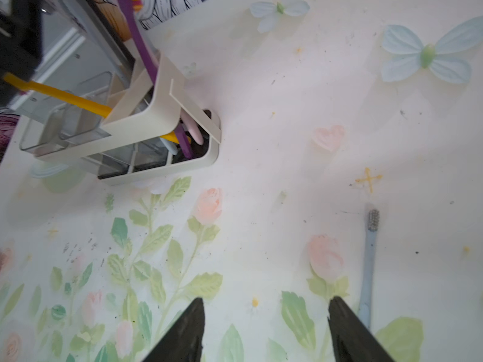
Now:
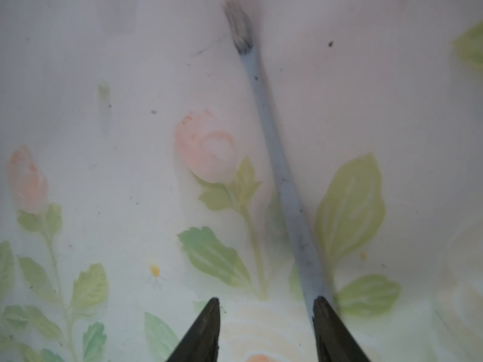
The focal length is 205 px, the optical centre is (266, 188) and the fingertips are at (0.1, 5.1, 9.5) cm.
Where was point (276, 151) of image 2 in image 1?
[366, 284]
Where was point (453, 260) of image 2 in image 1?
out of view
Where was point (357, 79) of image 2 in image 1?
[426, 278]
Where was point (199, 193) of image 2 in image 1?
[308, 277]
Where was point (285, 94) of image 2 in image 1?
[383, 260]
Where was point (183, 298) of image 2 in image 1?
[263, 331]
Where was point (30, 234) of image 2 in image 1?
[189, 231]
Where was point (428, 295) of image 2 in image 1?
out of view
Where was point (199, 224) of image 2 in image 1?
[299, 293]
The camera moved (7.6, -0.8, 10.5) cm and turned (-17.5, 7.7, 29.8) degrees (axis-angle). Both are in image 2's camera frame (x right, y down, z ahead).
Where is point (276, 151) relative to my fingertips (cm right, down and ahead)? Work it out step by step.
In image 1: (366, 284)
Lens distortion: small
Without the rotation = (366, 284) rotated by (17.5, -7.7, -29.8) degrees = (346, 167)
Parallax in x = 346 - 276 = 70 px
Pixels from centre = 346 - 266 = 80 px
Depth = (focal length × move right - pixels from centre × move ahead) / parallax = (205 × 7.6 - 80 × 10.5) / 70 = (1558 - 840) / 70 = 718 / 70 = 10.3 cm
Right of the camera = (x - centre x) × depth / focal length = (276 - 266) × 10.3 / 205 = 0.5 cm
Down from the camera = (y - centre y) × depth / focal length = (151 - 188) × 10.3 / 205 = -1.9 cm
From the fingertips = (right, down, depth) - fingertips = (0.5, -1.9, 10.3) - (0.1, 5.1, 9.5) = (0.4, -7.0, 0.8) cm
Between the fingers? no
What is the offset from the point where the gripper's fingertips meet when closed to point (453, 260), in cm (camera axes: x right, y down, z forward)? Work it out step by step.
In image 1: out of view, so can't triangulate
Estimated depth ≈ 9.9 cm
Right of the camera ≈ 9.1 cm
Down from the camera ≈ 3.2 cm
From the fingertips = (right, down, depth) - fingertips = (9.1, 3.2, 9.9) - (0.1, 5.1, 9.5) = (9.0, -1.9, 0.4) cm
Between the fingers? no
